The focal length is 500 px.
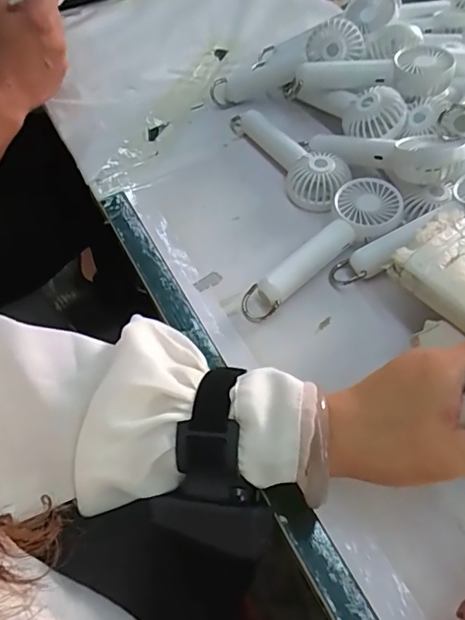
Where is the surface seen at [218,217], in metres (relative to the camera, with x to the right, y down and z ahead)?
(-0.013, -0.084, 0.454)

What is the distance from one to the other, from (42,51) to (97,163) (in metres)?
0.126

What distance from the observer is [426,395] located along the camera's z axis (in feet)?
0.820

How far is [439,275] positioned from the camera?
13.35 inches

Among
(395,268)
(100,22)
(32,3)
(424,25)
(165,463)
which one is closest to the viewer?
(165,463)

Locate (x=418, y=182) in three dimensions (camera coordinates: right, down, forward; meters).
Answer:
(0.157, -0.108, 0.420)

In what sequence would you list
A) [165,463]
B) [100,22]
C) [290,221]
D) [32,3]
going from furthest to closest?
[100,22]
[32,3]
[290,221]
[165,463]

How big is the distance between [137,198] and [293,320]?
20.4 centimetres

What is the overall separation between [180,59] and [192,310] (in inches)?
14.68

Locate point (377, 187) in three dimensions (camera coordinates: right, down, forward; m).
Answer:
(0.125, -0.105, 0.426)

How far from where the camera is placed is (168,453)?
0.894ft

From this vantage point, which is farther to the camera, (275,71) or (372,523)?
(275,71)

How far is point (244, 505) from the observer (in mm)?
281

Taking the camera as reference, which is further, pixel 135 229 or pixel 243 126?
pixel 243 126

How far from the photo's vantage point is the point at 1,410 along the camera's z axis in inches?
10.83

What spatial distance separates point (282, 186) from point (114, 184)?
16.4 centimetres

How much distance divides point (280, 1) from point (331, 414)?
2.084 ft

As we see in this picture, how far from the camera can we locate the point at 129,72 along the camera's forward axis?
60.4cm

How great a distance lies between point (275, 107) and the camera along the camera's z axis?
569 millimetres

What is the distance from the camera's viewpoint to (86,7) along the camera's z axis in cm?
70.5

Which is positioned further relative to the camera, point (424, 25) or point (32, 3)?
point (424, 25)

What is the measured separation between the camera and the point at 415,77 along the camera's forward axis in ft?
1.574

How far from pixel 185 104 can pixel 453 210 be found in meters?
0.325
